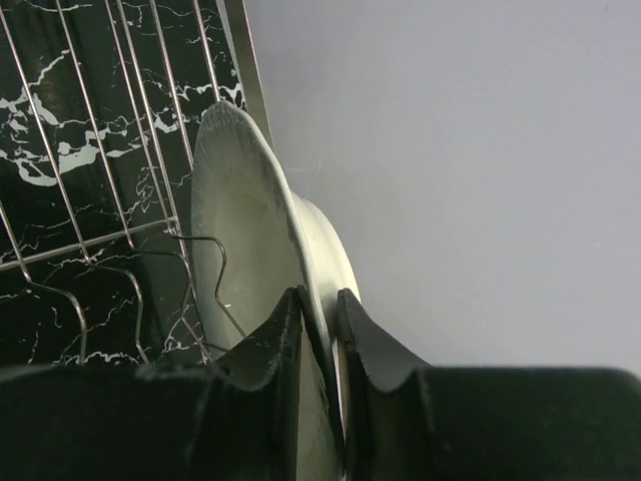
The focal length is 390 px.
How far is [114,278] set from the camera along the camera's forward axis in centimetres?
26.7

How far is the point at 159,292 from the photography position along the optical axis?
29.7 centimetres

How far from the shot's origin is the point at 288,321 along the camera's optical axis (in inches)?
4.13

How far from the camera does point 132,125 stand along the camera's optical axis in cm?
28.3

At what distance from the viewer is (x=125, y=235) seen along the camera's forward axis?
0.28 m

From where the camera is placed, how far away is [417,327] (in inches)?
15.71

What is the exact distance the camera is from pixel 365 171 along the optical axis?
0.36 metres

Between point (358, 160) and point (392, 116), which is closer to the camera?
point (392, 116)

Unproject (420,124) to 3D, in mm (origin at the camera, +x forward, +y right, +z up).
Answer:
(321, 78, 98)

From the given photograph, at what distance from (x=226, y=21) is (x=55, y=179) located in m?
0.23

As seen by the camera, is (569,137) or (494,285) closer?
(569,137)

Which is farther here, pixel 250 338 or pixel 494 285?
pixel 494 285

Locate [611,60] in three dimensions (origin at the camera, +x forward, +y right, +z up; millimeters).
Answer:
(248, 184, 118)

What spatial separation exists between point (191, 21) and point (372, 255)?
265 millimetres

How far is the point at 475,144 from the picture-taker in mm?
306

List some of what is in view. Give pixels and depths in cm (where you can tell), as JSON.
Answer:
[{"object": "bent wire prong", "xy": [223, 257]}, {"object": "white plate", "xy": [241, 210], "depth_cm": 21.1}]

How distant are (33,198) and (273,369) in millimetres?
228

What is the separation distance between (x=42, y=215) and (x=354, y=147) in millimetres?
242
